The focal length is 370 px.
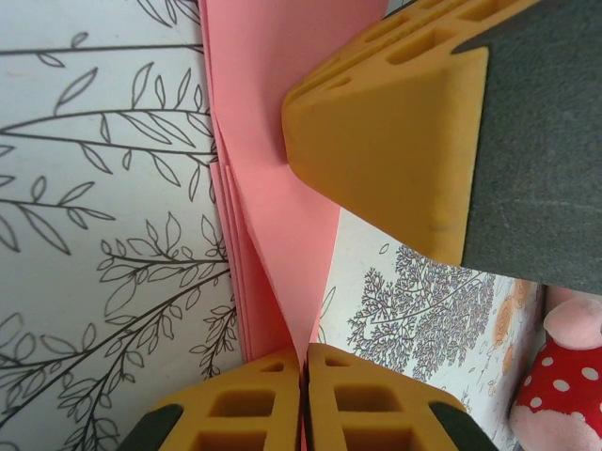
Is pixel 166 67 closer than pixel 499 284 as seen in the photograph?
Yes

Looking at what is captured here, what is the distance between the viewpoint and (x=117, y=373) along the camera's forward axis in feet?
0.214

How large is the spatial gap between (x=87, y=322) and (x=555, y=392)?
284 millimetres

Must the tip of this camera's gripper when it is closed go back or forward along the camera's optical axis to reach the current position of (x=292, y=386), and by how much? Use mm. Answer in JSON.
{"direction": "back", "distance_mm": 23}

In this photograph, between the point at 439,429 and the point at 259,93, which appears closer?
the point at 439,429

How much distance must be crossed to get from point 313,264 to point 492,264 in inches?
1.68

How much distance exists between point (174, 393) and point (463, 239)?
6.2cm

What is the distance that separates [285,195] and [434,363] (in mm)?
119

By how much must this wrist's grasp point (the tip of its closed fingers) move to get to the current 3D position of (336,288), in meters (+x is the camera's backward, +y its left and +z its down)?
(-0.012, -0.009, -0.017)

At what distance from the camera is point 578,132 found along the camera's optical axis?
51mm

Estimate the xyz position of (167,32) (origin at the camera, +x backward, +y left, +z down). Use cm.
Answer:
(-6.4, 2.2, -3.4)

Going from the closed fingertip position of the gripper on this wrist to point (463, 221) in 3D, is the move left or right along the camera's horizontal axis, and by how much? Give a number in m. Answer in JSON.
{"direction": "right", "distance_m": 0.025}

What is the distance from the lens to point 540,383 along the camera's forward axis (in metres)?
0.246

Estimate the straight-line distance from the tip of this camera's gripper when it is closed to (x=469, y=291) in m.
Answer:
0.118

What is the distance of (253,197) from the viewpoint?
0.257 ft

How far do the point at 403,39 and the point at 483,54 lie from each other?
0.025 m

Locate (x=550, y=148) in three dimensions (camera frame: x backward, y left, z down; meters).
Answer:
(-0.052, -0.036, -0.011)

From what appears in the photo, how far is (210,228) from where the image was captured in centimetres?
7.5

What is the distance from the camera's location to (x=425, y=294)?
146 mm

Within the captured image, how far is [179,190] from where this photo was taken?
0.226ft

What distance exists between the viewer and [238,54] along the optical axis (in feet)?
0.236

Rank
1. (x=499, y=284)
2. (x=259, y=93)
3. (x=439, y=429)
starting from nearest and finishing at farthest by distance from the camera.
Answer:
(x=439, y=429), (x=259, y=93), (x=499, y=284)

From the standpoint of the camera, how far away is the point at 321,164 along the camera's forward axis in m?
0.073

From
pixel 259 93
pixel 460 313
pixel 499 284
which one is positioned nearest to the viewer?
pixel 259 93

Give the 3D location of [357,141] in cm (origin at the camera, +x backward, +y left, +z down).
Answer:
(-6.3, -1.0, -1.4)

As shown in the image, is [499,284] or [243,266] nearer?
[243,266]

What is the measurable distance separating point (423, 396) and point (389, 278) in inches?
2.44
